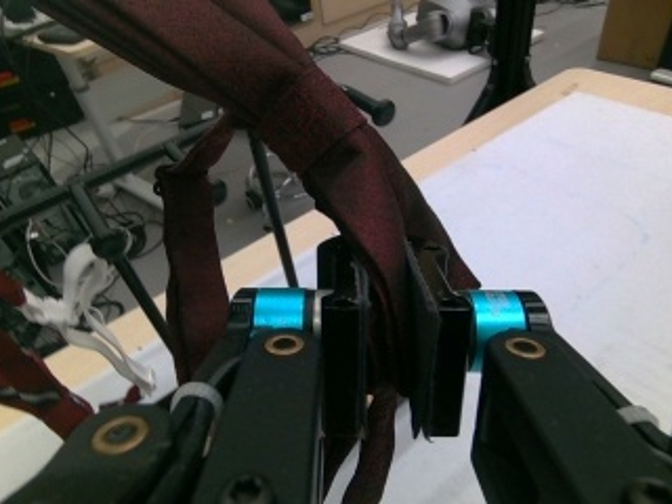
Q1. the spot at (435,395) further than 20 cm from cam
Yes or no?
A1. No

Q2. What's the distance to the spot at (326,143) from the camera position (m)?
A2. 0.081 m

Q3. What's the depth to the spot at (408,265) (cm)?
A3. 9.0 cm

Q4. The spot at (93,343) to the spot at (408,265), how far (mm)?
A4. 182 mm

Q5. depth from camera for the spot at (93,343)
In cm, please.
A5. 21.3 cm

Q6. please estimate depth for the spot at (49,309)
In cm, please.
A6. 18.8 cm

